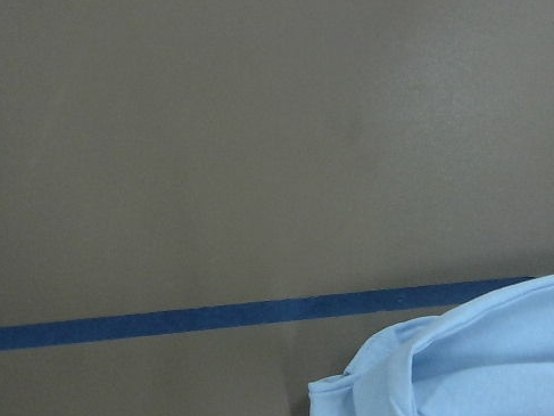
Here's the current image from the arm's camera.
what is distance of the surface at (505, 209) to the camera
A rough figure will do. Estimated at 26 centimetres.
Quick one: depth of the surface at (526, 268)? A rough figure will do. Its depth is about 26 centimetres.
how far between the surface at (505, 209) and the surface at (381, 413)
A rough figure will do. Somewhere around 12 centimetres.
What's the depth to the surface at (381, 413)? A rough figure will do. It's roughly 21 centimetres from the lens.
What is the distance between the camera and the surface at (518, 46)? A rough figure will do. About 29 centimetres from the camera.
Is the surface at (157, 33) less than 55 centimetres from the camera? yes
